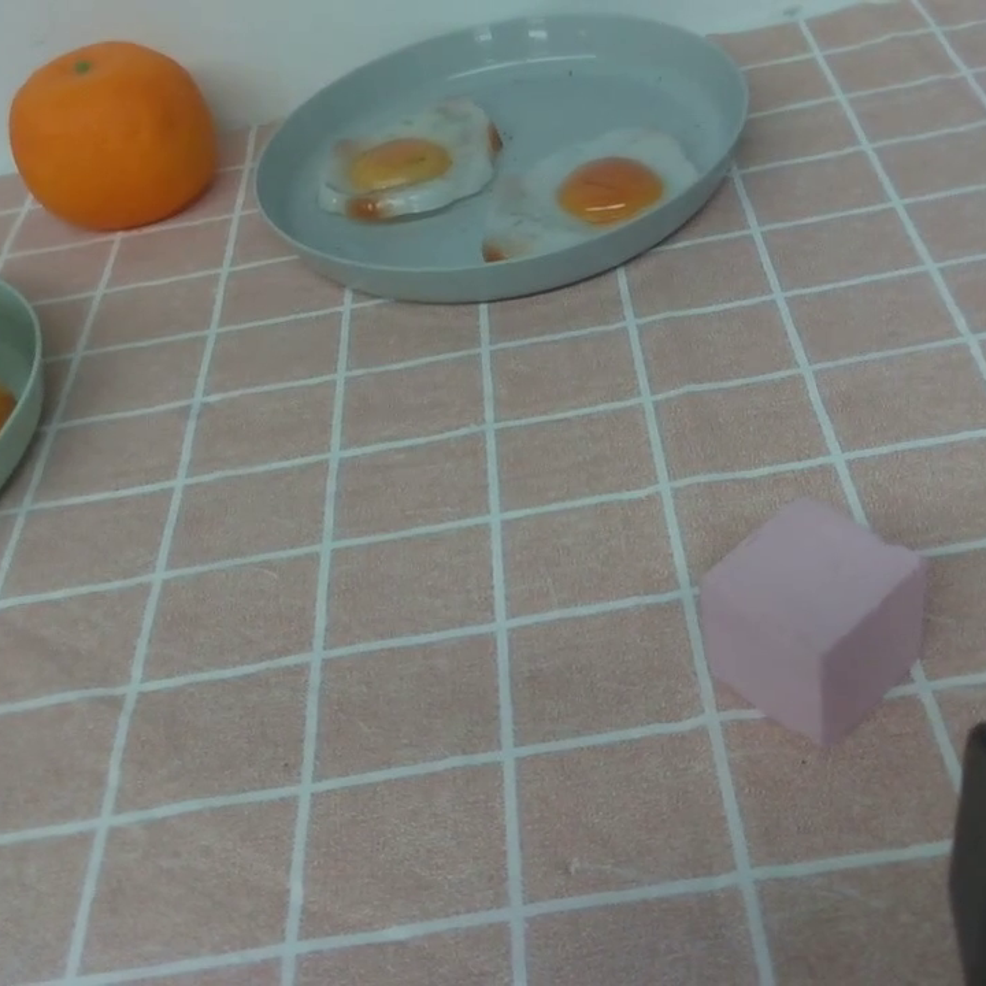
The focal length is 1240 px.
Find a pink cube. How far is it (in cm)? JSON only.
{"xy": [812, 593], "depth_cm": 25.9}
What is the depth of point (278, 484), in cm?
37.1
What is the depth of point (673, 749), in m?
0.28
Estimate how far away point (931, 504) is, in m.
0.32
